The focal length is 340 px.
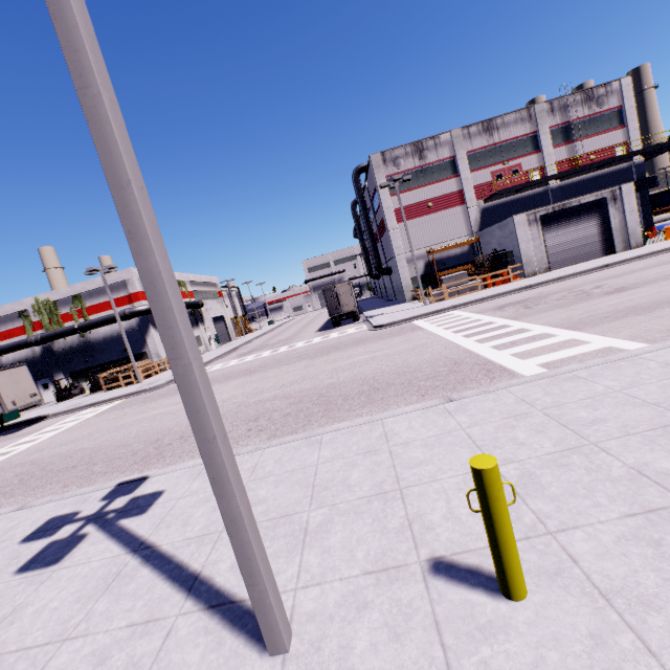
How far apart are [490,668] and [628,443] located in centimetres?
338

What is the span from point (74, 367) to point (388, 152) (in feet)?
130

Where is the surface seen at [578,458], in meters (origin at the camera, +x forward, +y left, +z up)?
(4.23, -3.07, -1.55)

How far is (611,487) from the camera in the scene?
3.62m

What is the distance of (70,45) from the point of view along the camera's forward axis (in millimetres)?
2271

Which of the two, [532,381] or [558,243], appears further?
[558,243]

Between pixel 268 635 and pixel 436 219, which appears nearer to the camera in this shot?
pixel 268 635

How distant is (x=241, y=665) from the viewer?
2.84 metres

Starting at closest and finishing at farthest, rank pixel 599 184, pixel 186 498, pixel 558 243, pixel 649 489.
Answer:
pixel 649 489 < pixel 186 498 < pixel 558 243 < pixel 599 184

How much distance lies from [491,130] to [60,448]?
40.5 meters

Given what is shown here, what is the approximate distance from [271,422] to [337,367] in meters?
5.22

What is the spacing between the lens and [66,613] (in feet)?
13.1

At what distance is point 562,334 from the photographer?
1034 centimetres

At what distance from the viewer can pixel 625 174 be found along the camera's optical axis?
32406 millimetres

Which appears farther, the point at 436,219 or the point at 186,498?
the point at 436,219

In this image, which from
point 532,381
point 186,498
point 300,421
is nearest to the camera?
point 186,498

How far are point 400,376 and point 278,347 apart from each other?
1955 cm

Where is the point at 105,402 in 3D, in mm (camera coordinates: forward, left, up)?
(23812, 16334, -4800)

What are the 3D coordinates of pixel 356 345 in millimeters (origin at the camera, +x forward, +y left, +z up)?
(18609, -1192, -611)

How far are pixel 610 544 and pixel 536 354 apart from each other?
23.2 feet

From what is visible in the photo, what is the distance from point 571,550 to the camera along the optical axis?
304 centimetres

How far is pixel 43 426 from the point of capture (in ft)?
69.2

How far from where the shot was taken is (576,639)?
2373 mm
